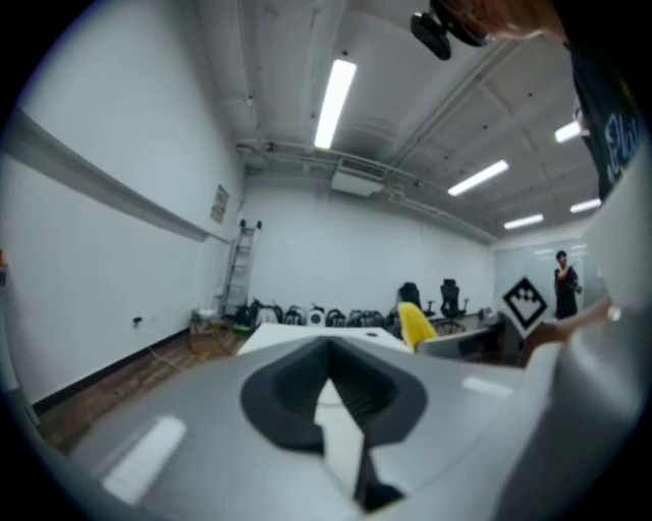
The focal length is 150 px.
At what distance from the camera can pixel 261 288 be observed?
2.701 metres

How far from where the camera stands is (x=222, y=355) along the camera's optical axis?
53.36 inches

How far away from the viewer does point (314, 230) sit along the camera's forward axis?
3015mm

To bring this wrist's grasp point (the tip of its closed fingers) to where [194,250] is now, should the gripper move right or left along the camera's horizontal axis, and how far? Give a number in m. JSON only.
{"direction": "left", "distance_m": 1.797}

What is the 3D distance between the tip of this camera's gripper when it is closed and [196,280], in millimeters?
2510

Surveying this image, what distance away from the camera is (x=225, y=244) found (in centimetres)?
255.9

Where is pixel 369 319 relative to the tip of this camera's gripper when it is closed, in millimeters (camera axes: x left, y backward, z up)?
(-718, -2376, -976)

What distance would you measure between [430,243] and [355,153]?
2887 millimetres

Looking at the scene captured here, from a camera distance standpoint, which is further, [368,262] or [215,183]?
[368,262]

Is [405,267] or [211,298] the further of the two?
[405,267]

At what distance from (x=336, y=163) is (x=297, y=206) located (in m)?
1.124

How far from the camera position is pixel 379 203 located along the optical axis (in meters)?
3.373

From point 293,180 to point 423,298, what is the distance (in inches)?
161.30

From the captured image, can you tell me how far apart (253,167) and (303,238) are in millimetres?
1849

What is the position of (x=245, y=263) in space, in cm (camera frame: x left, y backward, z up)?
(152.9, -266.9, -7.2)

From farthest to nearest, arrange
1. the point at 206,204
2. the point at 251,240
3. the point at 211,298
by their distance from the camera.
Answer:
the point at 251,240 > the point at 211,298 > the point at 206,204

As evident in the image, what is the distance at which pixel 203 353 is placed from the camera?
124.6cm

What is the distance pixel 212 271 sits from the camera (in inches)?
86.85

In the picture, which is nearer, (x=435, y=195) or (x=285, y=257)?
(x=285, y=257)

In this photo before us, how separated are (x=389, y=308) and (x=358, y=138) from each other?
3.482 meters

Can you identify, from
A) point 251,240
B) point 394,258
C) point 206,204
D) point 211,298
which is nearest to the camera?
point 206,204

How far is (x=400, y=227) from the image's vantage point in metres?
3.425

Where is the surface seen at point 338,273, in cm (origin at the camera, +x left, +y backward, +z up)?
(-23.4, -302.7, -27.9)

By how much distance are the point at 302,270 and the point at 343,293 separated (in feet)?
3.112

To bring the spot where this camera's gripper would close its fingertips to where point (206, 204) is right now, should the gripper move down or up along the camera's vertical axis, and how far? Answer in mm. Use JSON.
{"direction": "up", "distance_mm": 805}

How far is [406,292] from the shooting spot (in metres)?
3.158

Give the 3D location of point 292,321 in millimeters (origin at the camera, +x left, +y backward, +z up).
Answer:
(502, -2144, -915)
